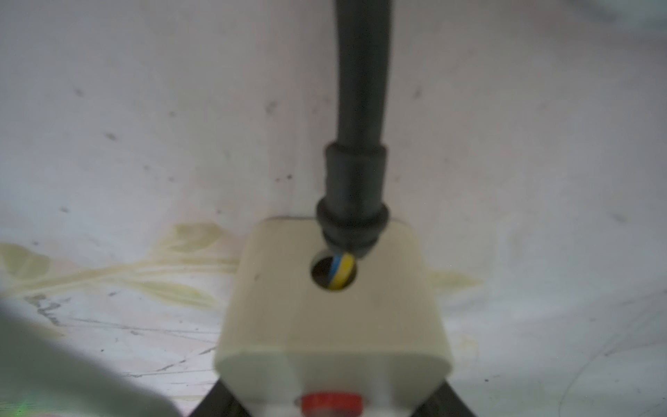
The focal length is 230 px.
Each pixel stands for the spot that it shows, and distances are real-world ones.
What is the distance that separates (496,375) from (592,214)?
126 millimetres

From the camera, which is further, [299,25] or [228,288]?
[228,288]

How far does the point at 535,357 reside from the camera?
122mm

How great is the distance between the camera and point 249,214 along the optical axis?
0.06m

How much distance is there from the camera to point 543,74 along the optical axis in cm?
4.0

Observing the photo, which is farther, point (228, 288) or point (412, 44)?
point (228, 288)

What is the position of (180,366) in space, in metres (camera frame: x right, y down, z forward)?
(-0.084, 0.085, 0.131)

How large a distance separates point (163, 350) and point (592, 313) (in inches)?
7.55

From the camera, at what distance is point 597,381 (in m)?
0.14

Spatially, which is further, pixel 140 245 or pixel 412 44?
pixel 140 245

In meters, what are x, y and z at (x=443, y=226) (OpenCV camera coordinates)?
(0.030, 0.006, 0.063)

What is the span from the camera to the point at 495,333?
104 mm

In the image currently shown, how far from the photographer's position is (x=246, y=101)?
0.141 ft

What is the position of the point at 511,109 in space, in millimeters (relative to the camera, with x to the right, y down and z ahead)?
(34, -17, 44)

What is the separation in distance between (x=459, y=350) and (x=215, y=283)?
11.8cm

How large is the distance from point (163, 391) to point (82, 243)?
0.15 meters

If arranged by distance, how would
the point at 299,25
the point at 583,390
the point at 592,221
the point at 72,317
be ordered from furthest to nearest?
the point at 583,390 > the point at 72,317 > the point at 592,221 > the point at 299,25

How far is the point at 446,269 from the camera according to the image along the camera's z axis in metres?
0.07

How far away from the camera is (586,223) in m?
0.06

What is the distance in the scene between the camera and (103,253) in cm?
7.0

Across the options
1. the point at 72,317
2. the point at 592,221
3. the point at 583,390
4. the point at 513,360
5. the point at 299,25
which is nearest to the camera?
the point at 299,25

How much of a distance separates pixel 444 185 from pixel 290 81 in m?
0.04
